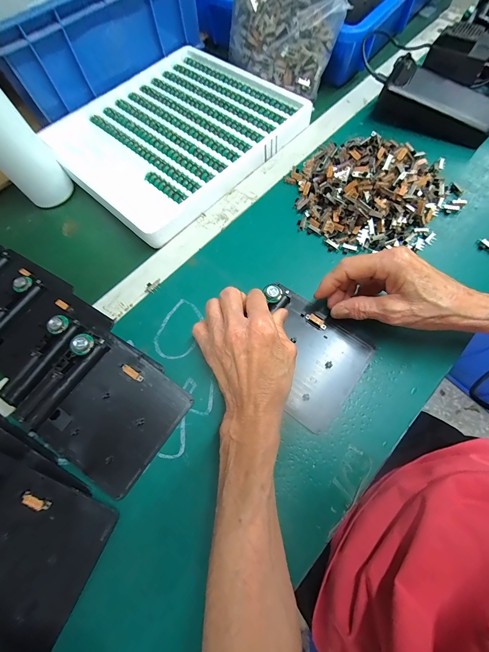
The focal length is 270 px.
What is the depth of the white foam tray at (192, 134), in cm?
41.7
